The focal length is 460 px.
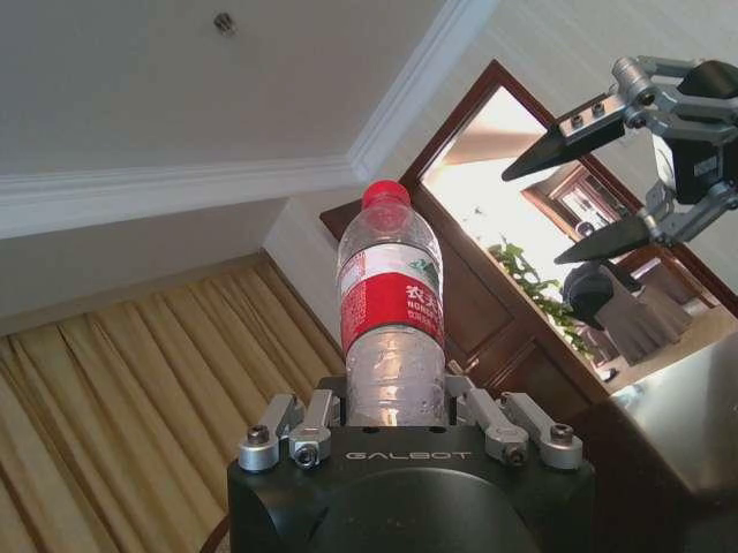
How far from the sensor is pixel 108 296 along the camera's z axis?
239.6 cm

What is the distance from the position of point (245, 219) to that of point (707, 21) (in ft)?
7.715

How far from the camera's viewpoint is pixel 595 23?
2.180 metres

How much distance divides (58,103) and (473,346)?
2035 mm

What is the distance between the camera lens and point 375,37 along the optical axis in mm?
2350

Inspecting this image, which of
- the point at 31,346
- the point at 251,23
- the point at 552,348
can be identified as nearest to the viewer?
the point at 251,23

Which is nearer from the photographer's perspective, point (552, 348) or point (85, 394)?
point (85, 394)

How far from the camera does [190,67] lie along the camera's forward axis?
5.888 feet

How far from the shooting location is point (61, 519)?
178.5 cm

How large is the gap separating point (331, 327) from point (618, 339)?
2.680 metres

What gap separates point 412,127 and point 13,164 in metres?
2.070

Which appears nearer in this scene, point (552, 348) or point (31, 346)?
point (31, 346)

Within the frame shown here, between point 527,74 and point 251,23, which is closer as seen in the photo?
point 251,23

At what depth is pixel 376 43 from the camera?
7.840ft

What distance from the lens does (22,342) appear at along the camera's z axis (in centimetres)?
216.1

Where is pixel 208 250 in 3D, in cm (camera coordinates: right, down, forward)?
(-90.9, -17.3, 252.7)

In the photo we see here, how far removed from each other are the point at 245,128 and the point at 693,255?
2.272 m

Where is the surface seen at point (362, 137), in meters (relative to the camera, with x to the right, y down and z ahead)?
(-0.056, -0.961, 3.023)

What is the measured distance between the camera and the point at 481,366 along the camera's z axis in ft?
7.461

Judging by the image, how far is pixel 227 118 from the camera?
215.2 centimetres

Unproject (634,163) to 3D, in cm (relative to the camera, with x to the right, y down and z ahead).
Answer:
(128.5, -57.8, 219.3)

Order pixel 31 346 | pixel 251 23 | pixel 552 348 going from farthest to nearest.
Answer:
pixel 552 348 > pixel 31 346 > pixel 251 23

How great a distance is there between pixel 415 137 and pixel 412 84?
0.314 m
